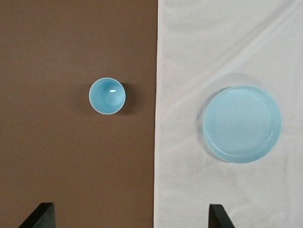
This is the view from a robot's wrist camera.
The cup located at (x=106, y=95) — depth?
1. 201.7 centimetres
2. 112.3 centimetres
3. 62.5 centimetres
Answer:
3. 62.5 centimetres
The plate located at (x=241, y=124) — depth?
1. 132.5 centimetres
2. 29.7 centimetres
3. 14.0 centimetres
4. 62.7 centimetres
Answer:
4. 62.7 centimetres
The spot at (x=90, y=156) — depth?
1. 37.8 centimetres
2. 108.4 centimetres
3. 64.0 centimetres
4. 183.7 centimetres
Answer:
3. 64.0 centimetres
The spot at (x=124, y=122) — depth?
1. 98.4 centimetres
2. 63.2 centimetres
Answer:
2. 63.2 centimetres
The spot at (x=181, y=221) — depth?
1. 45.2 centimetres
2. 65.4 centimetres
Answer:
2. 65.4 centimetres
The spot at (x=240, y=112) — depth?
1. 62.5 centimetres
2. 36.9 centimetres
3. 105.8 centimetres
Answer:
1. 62.5 centimetres
